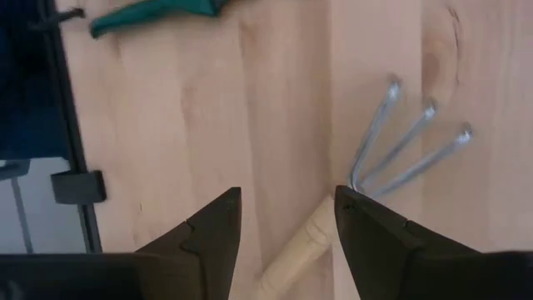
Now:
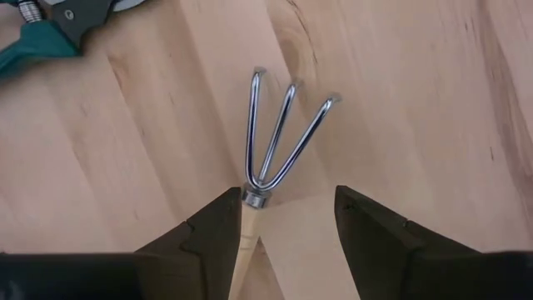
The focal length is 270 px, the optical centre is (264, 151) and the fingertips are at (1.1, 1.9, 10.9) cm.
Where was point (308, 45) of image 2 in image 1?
[454, 64]
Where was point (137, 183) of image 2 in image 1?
[230, 150]
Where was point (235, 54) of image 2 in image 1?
[370, 54]
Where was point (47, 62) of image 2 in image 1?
[183, 16]
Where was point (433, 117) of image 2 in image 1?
out of view
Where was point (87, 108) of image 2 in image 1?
[206, 68]
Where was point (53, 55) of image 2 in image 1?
[194, 11]
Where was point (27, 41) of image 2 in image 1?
out of view
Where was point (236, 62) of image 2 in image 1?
[369, 63]
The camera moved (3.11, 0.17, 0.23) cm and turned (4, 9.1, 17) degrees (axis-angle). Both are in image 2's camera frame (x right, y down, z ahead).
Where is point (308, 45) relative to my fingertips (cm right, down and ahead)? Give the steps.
Same point in image 1: (454, 64)
Lens distortion: small
With the camera's turn undone = (454, 64) rotated by (-4, -9.1, -17) degrees = (366, 50)
Shift in x = 366 - 308 = 58 px
Pixels from centre = 366 - 264 = 102 px
Depth = (focal length × move right - pixels from centre × move ahead) / shift = (270 × 3.11 - 102 × 0.23) / 58 = (839.7 - 23.46) / 58 = 816.24 / 58 = 14.1 cm
Right of the camera = (x - centre x) × depth / focal length = (308 - 264) × 14.1 / 270 = 2.3 cm
Down from the camera = (y - centre y) × depth / focal length = (45 - 151) × 14.1 / 270 = -5.5 cm
Offset = (right, down, depth) - fingertips = (2.3, -5.5, 14.1) - (1.1, 1.9, 10.9) = (1.2, -7.4, 3.2) cm
Is that point where the fingertips would close? no
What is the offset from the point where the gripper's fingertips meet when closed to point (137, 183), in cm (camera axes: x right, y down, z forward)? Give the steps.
Same point in image 1: (230, 150)
Lens distortion: small
With the camera's turn undone = (230, 150) rotated by (-4, -9.1, -17) degrees = (190, 186)
Shift in x = 190 - 137 = 53 px
Pixels from centre = 190 - 264 = -74 px
Depth = (focal length × move right - pixels from centre × move ahead) / shift = (270 × 3.11 - (-74) × 0.23) / 53 = (839.7 - (-17.02)) / 53 = 856.72 / 53 = 16.2 cm
Right of the camera = (x - centre x) × depth / focal length = (137 - 264) × 16.2 / 270 = -7.6 cm
Down from the camera = (y - centre y) × depth / focal length = (183 - 151) × 16.2 / 270 = 1.9 cm
Offset = (right, down, depth) - fingertips = (-7.6, 1.9, 16.2) - (1.1, 1.9, 10.9) = (-8.7, 0.0, 5.3) cm
Is that point where the fingertips would close? no
